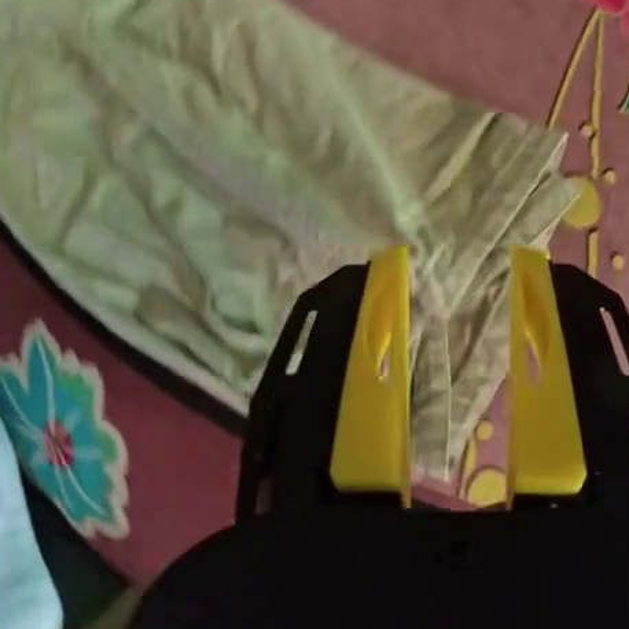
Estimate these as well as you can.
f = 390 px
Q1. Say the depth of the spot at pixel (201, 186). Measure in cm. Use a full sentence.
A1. The spot at pixel (201, 186) sits 28.7 cm from the camera.

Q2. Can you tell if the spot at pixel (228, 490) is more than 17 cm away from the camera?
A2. yes

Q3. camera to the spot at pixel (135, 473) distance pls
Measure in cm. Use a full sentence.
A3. The spot at pixel (135, 473) lies at roughly 31.2 cm from the camera.

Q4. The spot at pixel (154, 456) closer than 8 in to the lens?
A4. no

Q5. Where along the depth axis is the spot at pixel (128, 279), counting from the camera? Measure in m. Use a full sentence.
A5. The camera is separated from the spot at pixel (128, 279) by 0.287 m.

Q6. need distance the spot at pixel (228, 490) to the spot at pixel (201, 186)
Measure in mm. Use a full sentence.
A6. A straight line from the spot at pixel (228, 490) to the spot at pixel (201, 186) would be 231 mm long.

